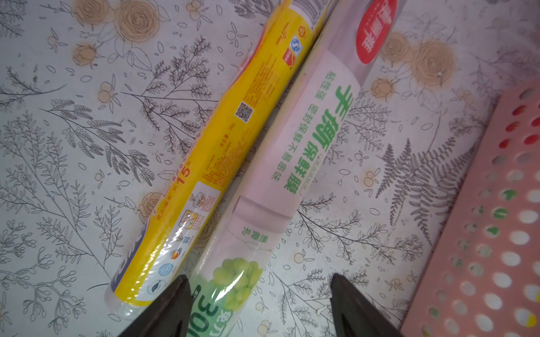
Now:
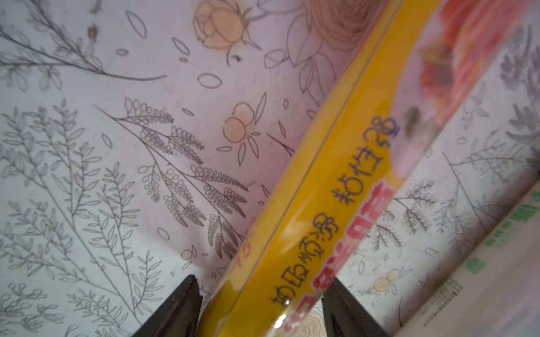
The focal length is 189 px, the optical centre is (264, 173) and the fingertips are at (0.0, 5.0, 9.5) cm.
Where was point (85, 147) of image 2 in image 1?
[37, 129]
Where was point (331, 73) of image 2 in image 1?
[142, 52]
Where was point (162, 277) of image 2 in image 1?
[87, 197]
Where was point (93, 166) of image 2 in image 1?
[41, 137]
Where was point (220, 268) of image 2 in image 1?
[122, 181]
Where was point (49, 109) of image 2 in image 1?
[21, 117]
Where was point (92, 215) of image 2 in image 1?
[44, 165]
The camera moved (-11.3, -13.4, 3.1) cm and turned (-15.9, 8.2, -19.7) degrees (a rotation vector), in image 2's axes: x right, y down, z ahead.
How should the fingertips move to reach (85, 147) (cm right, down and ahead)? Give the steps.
Match in image 1: (37, 129)
Lens distortion: small
Without the rotation = (37, 129) rotated by (15.9, -8.2, 19.7) degrees = (-53, -73)
Shift in y = -73 - 147 = -220 px
Pixels from centre = -73 - 173 = -246 px
Depth = (focal length * move down - pixels from centre * move ahead) / shift = (189 * (-13.4) - (-246) * 3.1) / (-220) = (-2532.6 - (-762.6)) / (-220) = -1770 / (-220) = 8.0 cm
Right of the camera = (x - centre x) * depth / focal length = (85 - 264) * 8.0 / 189 = -7.6 cm
Down from the camera = (y - centre y) * depth / focal length = (147 - 173) * 8.0 / 189 = -1.1 cm
Offset = (right, down, depth) - fingertips = (-7.6, -1.1, 8.0) - (0.0, 5.0, 9.5) = (-7.6, -6.1, -1.5) cm
Between the fingers? no
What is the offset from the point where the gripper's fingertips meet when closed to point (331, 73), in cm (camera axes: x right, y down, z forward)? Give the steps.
Match in image 1: (142, 52)
Lens distortion: small
Without the rotation = (142, 52) rotated by (15.9, -8.2, 19.7) degrees = (133, -126)
Shift in y = -126 - 73 = -199 px
Pixels from centre = -126 - 173 = -299 px
Depth = (focal length * move down - pixels from centre * move ahead) / shift = (189 * (-13.4) - (-299) * 3.1) / (-199) = (-2532.6 - (-926.9)) / (-199) = -1605.7 / (-199) = 8.1 cm
Right of the camera ~ 2.9 cm
Down from the camera ~ -4.0 cm
Offset = (right, down, depth) - fingertips = (2.9, -4.0, 8.1) - (0.0, 5.0, 9.5) = (2.9, -9.0, -1.4) cm
Between the fingers? no
